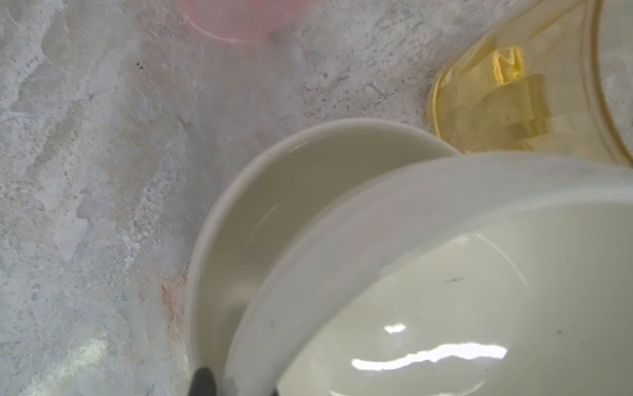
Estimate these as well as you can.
range to pixel (155,271): 17.6 centimeters
pixel (168,364) z-depth: 18.0 centimeters
pixel (150,309) depth from viewpoint: 17.6 centimeters
depth to pixel (71,68): 16.0 centimeters
range to pixel (48,97): 15.8 centimeters
Euclidean pixel (97,81)–pixel (150,309): 9.4 centimeters
pixel (97,81) z distance from camera: 16.4 centimeters
range to pixel (123,339): 17.3 centimeters
